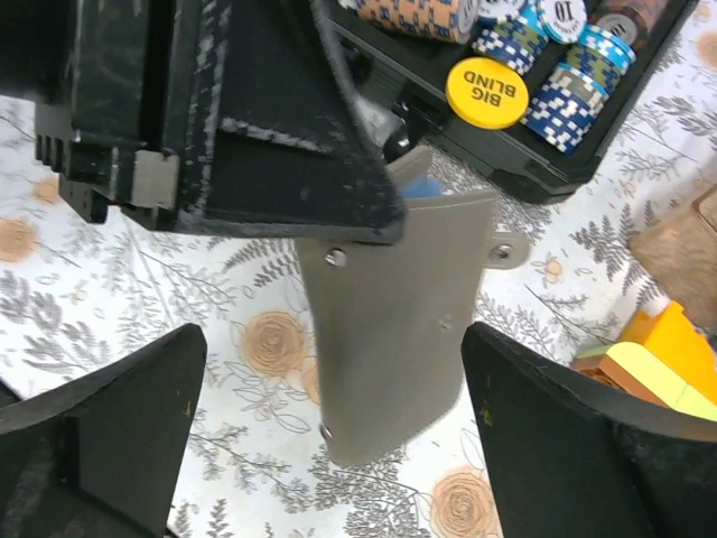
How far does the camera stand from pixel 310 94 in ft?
0.409

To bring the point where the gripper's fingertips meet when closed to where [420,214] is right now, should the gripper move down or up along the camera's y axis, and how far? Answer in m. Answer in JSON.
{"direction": "up", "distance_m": 0.039}

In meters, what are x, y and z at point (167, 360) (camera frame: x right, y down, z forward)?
(-0.046, 0.022, 0.114)

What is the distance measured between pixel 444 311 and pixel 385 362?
0.105 feet

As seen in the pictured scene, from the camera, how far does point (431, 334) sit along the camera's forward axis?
0.192 meters

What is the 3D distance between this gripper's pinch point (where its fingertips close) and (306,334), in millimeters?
151

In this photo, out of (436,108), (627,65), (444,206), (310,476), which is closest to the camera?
(444,206)

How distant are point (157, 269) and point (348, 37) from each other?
18.6cm

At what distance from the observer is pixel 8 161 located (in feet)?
0.986

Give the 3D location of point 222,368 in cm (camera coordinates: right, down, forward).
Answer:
(-8.1, 5.9, 28.4)

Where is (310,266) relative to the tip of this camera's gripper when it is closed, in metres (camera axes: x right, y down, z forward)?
(-0.007, -0.021, 0.002)

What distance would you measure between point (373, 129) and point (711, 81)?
0.923ft

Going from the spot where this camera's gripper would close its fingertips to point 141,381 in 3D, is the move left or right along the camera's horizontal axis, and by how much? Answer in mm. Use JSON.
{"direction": "left", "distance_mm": 38}

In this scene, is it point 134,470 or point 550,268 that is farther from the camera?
point 550,268

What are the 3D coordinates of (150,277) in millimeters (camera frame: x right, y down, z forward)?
(-129, 5, 293)

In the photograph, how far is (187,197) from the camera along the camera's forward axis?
0.096 m

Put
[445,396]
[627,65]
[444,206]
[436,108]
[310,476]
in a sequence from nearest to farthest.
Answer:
[444,206]
[445,396]
[310,476]
[436,108]
[627,65]

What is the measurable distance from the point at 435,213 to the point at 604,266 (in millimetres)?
218

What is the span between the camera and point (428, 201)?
0.563 ft

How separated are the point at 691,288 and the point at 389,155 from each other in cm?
21.2

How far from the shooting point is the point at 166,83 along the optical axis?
89 millimetres

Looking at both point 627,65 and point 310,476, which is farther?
point 627,65

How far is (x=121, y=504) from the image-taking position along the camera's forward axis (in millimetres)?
90

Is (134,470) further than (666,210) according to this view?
No

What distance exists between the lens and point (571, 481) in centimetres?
8.2

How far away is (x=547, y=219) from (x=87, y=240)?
304mm

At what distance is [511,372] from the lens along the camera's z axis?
11.0 centimetres
